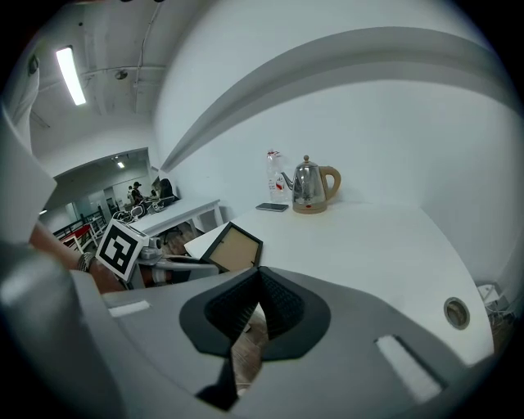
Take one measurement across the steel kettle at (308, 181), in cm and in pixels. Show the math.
True span ≈ 22.3 cm
Edges: (294, 210), (317, 165)
Span in the image = √((317 - 294)² + (210 - 165)²) = 51 px
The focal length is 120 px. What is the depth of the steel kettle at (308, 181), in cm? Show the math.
Distance = focal length · true span / span in the image = 120 · 22.3 / 51 = 52.5 cm
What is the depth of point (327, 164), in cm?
55.7
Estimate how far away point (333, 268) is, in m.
0.234
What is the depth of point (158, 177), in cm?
288.1
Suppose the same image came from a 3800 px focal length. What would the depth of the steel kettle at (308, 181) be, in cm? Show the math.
Distance = focal length · true span / span in the image = 3800 · 22.3 / 51 = 1661.6 cm
